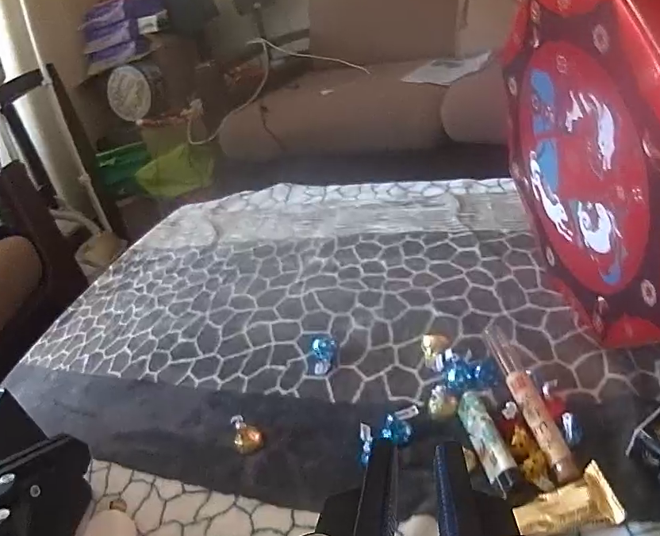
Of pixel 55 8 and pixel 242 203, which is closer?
pixel 242 203

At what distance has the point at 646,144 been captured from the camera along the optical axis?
20.6 centimetres

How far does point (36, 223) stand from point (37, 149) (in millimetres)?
847

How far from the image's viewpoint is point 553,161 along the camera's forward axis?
326mm

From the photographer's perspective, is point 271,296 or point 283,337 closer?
point 283,337

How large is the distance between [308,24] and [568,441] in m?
1.85

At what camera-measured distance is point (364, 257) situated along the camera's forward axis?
1.670 feet

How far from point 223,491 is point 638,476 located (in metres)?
0.27

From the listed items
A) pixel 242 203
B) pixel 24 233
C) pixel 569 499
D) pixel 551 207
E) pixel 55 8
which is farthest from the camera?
pixel 55 8

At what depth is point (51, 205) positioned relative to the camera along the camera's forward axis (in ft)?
4.78

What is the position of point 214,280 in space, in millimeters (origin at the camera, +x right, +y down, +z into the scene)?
(-134, 12, 554)

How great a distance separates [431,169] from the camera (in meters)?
1.09

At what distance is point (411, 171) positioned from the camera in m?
1.11

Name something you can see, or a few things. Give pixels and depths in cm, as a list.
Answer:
- flat gold foil bar (572,507): 21.0 cm

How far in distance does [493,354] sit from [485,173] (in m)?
0.81

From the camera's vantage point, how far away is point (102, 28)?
171.8 centimetres

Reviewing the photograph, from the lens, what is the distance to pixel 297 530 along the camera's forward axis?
0.879 feet

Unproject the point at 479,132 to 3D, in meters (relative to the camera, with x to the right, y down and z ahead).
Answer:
(0.317, -0.303, 1.008)
